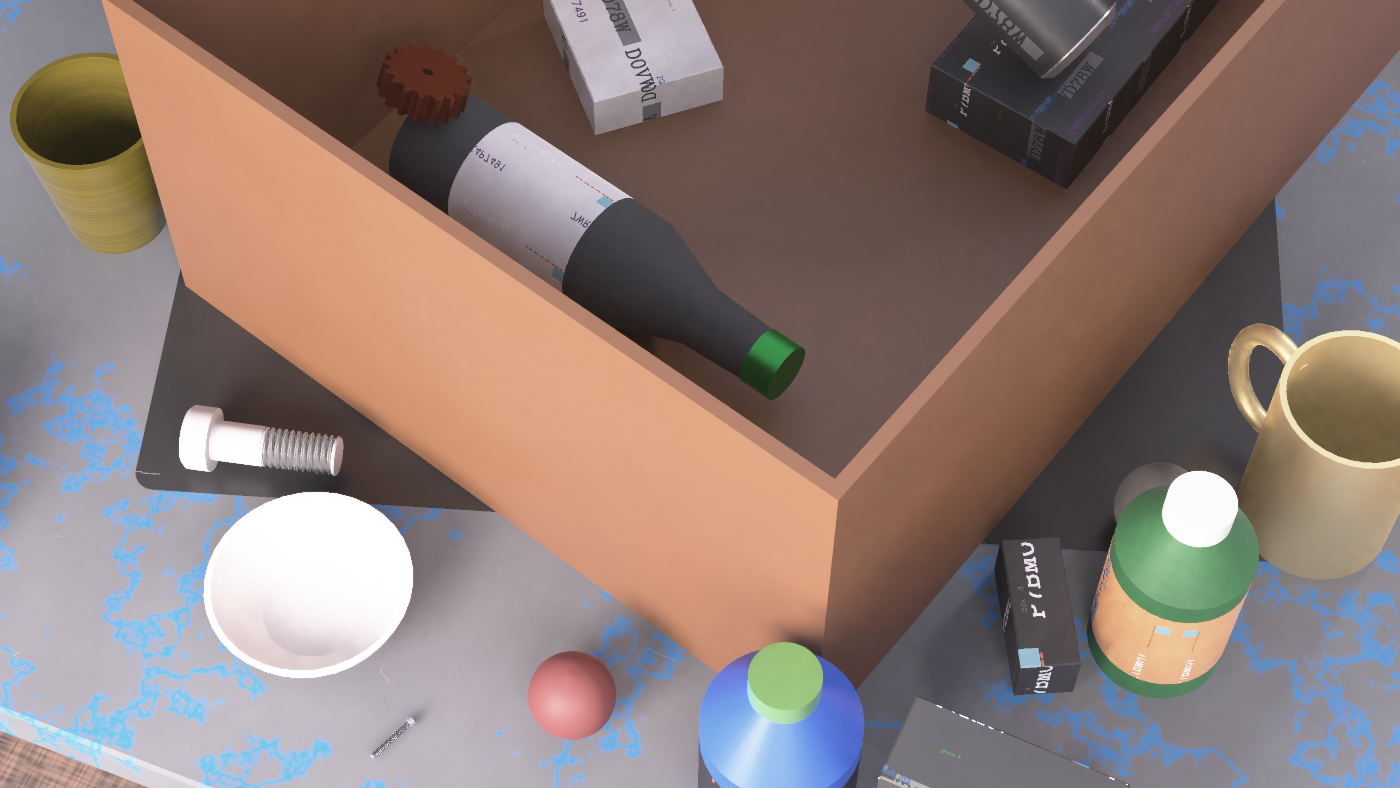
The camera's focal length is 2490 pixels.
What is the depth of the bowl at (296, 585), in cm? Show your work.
Actual span ≈ 9.5 cm
Opposite edges: (204, 585), (412, 585)
Apparent span = 412 − 204 = 208 px
Distance from the camera = focal length × actual span ÷ apparent span = 2490 × 9.5 ÷ 208 = 113.7 cm
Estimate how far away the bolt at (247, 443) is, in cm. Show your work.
Actual span ≈ 7.8 cm
Opposite edges: (180, 435), (342, 456)
Apparent span = √((342 − 180)² + (456 − 435)²) = 163 px
Distance from the camera = focal length × actual span ÷ apparent span = 2490 × 7.8 ÷ 163 = 119.2 cm
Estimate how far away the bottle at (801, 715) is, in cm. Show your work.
Actual span ≈ 6.7 cm
Opposite edges: (700, 715), (862, 715)
Apparent span = 862 − 700 = 162 px
Distance from the camera = focal length × actual span ÷ apparent span = 2490 × 6.7 ÷ 162 = 103.0 cm
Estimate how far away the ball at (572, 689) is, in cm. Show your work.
Actual span ≈ 3.9 cm
Opposite edges: (572, 651), (572, 739)
Apparent span = 739 − 651 = 88 px
Distance from the camera = focal length × actual span ÷ apparent span = 2490 × 3.9 ÷ 88 = 110.4 cm
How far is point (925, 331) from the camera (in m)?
1.249
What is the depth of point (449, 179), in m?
1.238
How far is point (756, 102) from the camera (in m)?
1.327
